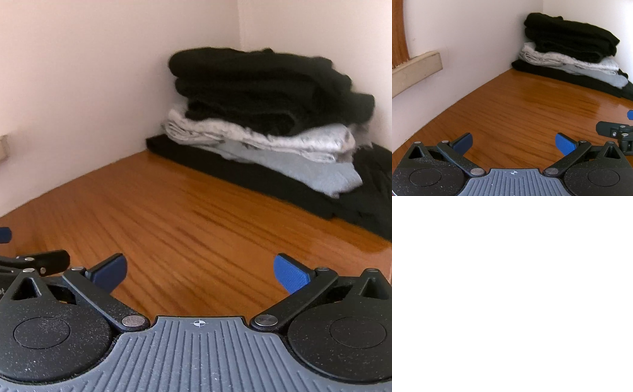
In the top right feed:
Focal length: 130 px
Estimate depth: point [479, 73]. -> Roughly 0.318 metres
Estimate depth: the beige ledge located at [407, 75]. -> Roughly 0.122 metres
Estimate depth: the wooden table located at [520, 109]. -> Roughly 0.230 metres
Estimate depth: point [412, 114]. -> Roughly 0.167 metres
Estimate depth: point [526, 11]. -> Roughly 0.409 metres
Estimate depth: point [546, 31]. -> Roughly 0.351 metres
